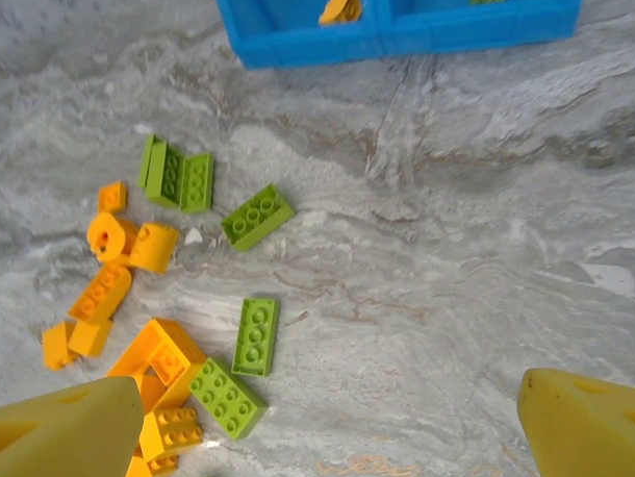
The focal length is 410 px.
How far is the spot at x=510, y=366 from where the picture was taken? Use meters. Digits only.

0.282

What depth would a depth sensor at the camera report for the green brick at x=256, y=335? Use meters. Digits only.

0.352

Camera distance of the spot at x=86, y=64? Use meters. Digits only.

0.595

